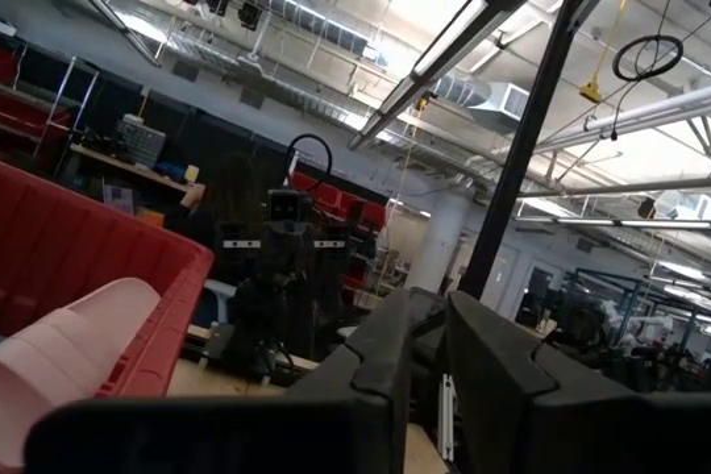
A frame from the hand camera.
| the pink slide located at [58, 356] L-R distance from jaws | 0.315 m to the left |
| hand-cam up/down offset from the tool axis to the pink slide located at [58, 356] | 0.175 m down |
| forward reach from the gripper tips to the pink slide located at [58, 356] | 0.228 m |
